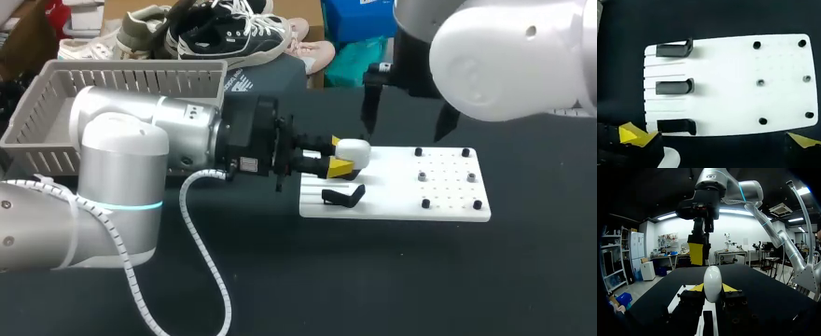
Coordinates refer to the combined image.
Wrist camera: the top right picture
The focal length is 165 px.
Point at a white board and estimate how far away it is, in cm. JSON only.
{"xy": [736, 61], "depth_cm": 26.4}
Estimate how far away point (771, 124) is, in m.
0.247
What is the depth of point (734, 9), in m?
0.285
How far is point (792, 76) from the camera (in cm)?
25.4
